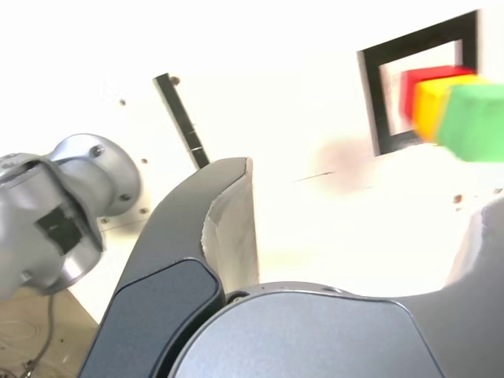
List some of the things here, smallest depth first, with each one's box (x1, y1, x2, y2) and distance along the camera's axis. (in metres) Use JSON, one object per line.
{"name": "green block", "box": [436, 83, 504, 162], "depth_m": 0.182}
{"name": "yellow block", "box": [413, 75, 488, 142], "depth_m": 0.226}
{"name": "red block", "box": [400, 65, 475, 121], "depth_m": 0.264}

